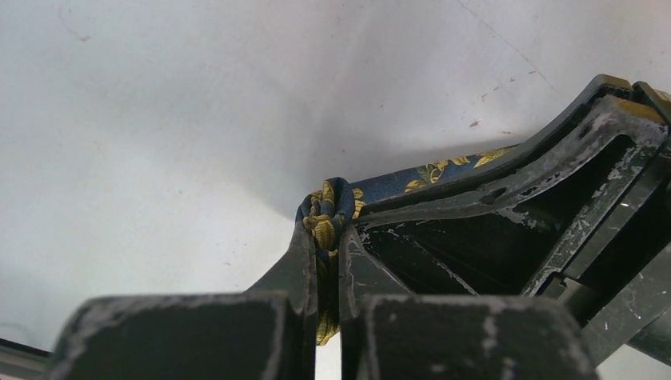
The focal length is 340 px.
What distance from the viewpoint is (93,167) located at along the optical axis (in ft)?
0.575

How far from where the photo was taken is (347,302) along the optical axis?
0.069 meters

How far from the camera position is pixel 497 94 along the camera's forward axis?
0.245m

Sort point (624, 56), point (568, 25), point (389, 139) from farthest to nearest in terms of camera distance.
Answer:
point (624, 56)
point (568, 25)
point (389, 139)

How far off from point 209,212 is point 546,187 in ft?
0.548

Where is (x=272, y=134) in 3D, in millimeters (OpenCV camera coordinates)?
(-37, -33, 201)

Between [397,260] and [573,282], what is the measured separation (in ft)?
0.214

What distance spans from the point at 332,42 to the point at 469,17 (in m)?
0.099

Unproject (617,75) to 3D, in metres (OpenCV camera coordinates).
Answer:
(0.233, -0.095, 0.280)

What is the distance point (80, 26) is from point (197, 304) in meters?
0.191

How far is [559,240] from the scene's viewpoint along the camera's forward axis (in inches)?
3.86

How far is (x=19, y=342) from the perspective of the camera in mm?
180

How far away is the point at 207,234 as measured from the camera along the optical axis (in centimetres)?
19.9

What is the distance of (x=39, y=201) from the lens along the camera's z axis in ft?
0.560

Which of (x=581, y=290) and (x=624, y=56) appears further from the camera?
(x=624, y=56)

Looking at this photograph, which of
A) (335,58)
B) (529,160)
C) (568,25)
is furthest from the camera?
(568,25)

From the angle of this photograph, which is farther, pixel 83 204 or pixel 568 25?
pixel 568 25

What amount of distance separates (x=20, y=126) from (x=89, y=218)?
0.170 feet

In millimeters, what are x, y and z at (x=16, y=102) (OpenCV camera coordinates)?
(-150, -41, 161)

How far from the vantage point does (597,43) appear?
0.267 metres

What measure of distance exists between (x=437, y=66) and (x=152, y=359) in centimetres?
23.5

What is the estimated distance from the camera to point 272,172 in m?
0.205

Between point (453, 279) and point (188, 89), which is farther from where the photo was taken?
point (188, 89)
